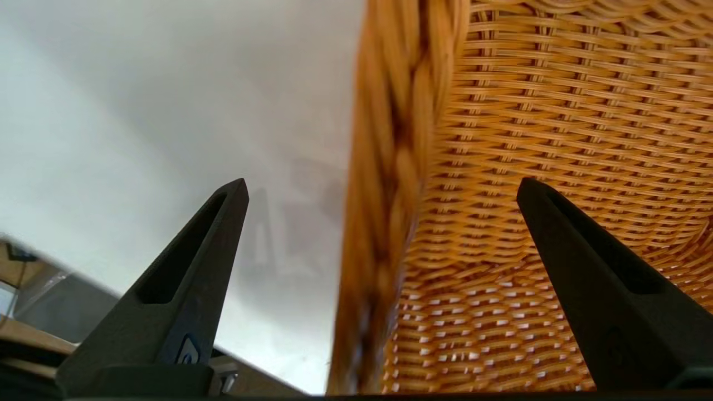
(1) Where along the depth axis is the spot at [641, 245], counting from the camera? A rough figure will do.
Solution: 0.22 m
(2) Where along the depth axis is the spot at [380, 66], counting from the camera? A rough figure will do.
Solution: 0.14 m
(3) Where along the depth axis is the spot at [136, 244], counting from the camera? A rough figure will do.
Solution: 0.15 m
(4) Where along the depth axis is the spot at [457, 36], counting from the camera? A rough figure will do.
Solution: 0.14 m
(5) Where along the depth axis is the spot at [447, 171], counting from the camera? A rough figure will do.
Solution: 0.17 m
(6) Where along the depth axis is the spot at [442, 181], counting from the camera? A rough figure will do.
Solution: 0.17 m
